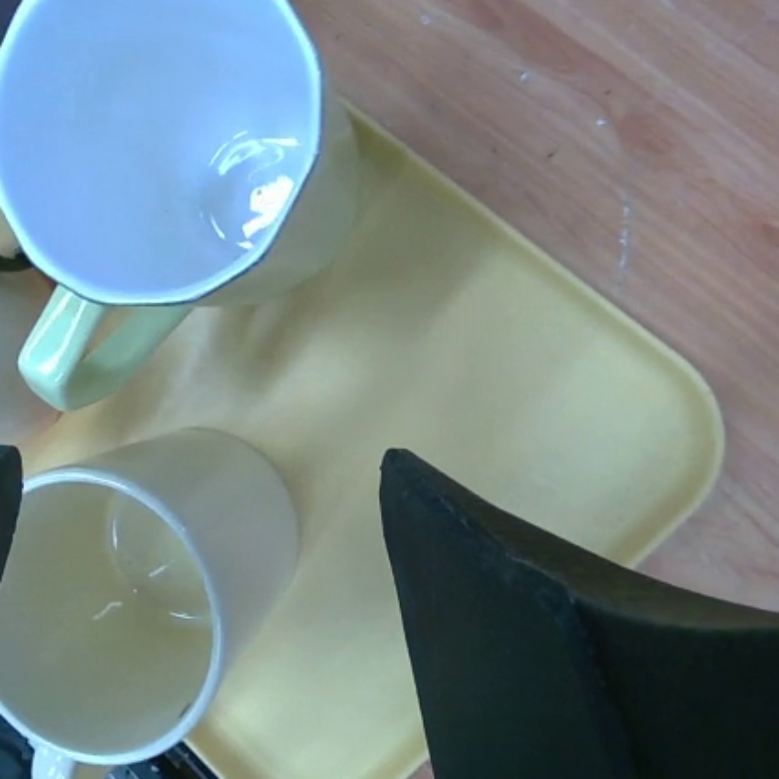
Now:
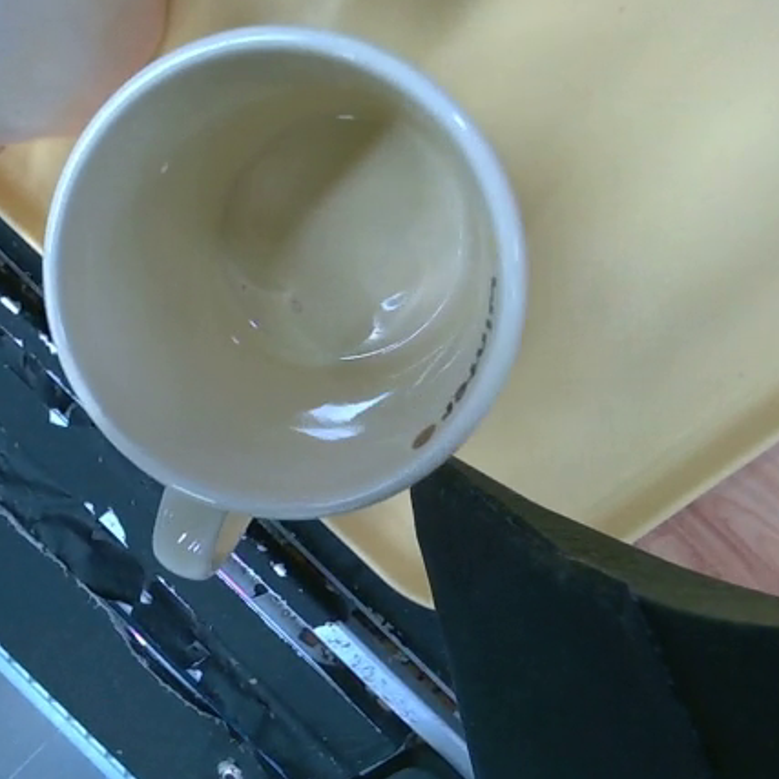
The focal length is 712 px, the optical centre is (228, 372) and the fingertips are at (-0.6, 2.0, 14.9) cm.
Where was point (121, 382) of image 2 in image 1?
[11, 663]
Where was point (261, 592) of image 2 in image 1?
out of view
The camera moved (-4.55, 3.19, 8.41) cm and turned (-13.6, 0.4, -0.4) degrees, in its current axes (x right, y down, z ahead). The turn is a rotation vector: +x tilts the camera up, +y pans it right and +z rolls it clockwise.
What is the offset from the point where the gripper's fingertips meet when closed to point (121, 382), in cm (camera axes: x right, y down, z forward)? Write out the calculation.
In image 1: (11, 663)
Lens distortion: small
With the camera's turn undone = (11, 663) rotated by (13.6, -0.4, 0.4) degrees = (18, 479)
Disparity in x = 18 - 121 = -103 px
Pixels from centre = 18 - 228 = -210 px
Depth = (focal length × move right - pixels from centre × move ahead) / disparity = (712 × (-4.55) - (-210) × 8.41) / (-103) = (-3239.6 - (-1766.1)) / (-103) = -1473.5 / (-103) = 14.3 cm
Right of the camera = (x - centre x) × depth / focal length = (121 - 228) × 14.3 / 712 = -2.1 cm
Down from the camera = (y - centre y) × depth / focal length = (382 - 372) × 14.3 / 712 = 0.2 cm
From the fingertips = (right, down, depth) - fingertips = (-2.1, 0.2, 14.3) - (-0.6, 2.0, 14.9) = (-1.5, -1.8, -0.6) cm
Between the fingers? maybe
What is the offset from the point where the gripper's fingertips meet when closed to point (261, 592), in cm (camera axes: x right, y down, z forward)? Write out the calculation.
In image 1: out of view, so can't triangulate
Estimated depth ≈ 24.6 cm
Right of the camera = (x - centre x) × depth / focal length = (261 - 228) × 24.6 / 712 = 1.1 cm
Down from the camera = (y - centre y) × depth / focal length = (592 - 372) × 24.6 / 712 = 7.6 cm
From the fingertips = (right, down, depth) - fingertips = (1.1, 7.6, 24.6) - (-0.6, 2.0, 14.9) = (1.7, 5.6, 9.7) cm
Between the fingers? no
